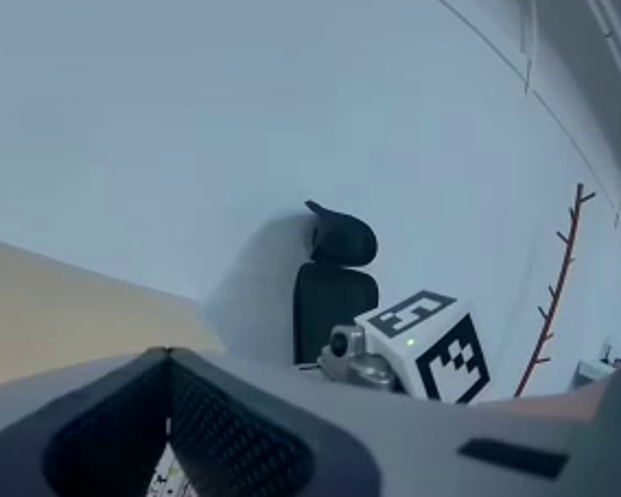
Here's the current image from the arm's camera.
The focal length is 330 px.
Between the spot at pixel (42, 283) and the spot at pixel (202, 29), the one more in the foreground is the spot at pixel (42, 283).
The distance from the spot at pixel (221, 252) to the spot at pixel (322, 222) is 29.2 cm.
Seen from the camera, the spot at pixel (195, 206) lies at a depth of 85.9 cm.
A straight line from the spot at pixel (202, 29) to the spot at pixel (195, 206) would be 50.2 cm long.
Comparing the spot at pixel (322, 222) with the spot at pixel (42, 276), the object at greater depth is the spot at pixel (322, 222).
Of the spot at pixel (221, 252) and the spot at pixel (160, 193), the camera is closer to the spot at pixel (160, 193).
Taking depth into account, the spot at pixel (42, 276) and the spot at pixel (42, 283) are 3.6 cm apart.
